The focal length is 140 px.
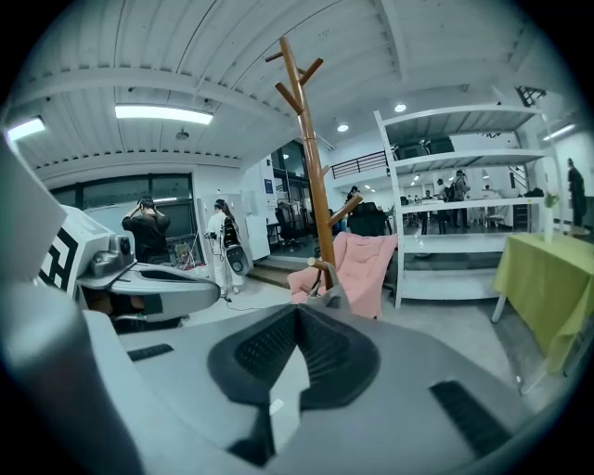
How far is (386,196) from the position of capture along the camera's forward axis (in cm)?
574.6

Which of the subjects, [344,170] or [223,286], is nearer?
[223,286]

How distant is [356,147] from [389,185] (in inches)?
91.58

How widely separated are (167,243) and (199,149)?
2.028m

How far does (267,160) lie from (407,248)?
4.057 meters

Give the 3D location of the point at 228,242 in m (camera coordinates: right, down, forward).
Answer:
(-1.091, 0.101, 2.075)

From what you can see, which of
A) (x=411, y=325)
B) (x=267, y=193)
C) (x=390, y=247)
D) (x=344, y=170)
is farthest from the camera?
(x=344, y=170)

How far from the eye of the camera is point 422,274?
1320 mm

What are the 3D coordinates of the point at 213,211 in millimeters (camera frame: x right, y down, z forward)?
(-1570, -453, 2370)

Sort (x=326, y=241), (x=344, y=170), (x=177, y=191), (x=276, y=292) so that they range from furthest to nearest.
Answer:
(x=344, y=170) > (x=177, y=191) > (x=276, y=292) > (x=326, y=241)

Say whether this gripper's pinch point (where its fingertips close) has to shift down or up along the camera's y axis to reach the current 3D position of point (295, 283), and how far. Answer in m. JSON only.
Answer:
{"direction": "down", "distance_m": 0.322}

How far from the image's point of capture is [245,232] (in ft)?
9.538

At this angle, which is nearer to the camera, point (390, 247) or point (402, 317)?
point (390, 247)

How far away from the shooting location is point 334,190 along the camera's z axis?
6.917m

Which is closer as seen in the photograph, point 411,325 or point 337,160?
point 411,325

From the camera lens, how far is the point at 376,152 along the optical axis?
17.068 feet

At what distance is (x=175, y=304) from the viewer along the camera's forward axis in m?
0.090

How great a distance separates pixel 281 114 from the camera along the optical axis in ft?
5.911

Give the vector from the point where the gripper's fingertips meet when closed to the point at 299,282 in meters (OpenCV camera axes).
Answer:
(0.018, 0.315, 0.974)

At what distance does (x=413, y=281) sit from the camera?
126.3cm

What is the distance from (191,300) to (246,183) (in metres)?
3.734

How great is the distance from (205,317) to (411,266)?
9.206 ft

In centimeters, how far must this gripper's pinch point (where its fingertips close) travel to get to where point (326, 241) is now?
21.3

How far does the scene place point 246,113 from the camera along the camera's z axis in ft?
5.443

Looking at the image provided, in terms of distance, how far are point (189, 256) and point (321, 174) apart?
3363 mm

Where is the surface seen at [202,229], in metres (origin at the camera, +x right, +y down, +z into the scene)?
(-1.842, -0.128, 2.408)

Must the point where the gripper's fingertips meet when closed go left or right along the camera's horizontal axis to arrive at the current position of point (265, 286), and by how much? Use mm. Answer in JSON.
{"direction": "left", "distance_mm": 533}
